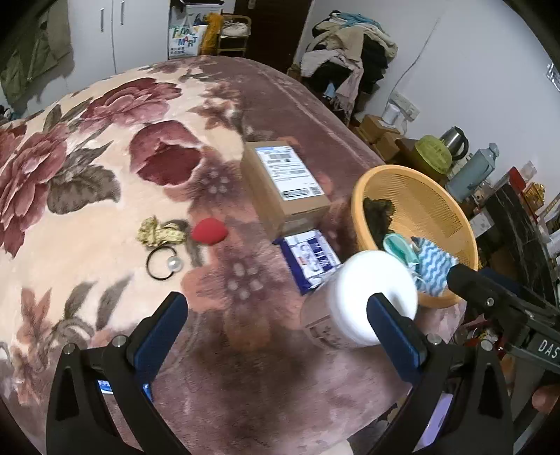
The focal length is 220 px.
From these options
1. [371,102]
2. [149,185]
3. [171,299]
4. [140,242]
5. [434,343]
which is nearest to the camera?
[434,343]

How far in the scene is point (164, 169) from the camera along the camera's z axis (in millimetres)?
368

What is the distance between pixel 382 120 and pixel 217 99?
53.11 inches

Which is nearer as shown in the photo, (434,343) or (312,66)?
(434,343)

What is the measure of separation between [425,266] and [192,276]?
0.372m

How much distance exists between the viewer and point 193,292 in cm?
28.2

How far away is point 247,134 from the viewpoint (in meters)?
0.473

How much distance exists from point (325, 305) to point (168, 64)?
3.713 feet

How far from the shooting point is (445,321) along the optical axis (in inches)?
12.40

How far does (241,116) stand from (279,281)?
0.431 m

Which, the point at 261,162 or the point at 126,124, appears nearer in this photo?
the point at 261,162

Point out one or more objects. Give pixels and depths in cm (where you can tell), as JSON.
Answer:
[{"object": "pearl", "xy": [162, 266], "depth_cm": 29.1}, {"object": "orange mesh basket", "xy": [452, 216]}, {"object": "red soft sponge", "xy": [209, 230], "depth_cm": 30.3}, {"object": "blue-white wipes pack", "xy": [309, 257], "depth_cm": 33.1}, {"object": "white roll", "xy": [357, 286], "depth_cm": 18.8}, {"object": "gold scrunchie", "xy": [158, 234], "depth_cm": 29.1}]

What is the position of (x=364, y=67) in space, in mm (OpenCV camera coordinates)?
(578, -1133, 1061)

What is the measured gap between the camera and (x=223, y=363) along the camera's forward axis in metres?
0.242

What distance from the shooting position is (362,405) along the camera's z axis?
0.225 m

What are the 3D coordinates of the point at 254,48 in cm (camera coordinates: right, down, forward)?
(-23.3, -173.4, 146.1)

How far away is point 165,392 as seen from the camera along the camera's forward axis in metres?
0.204

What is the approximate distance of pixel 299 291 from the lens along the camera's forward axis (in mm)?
323
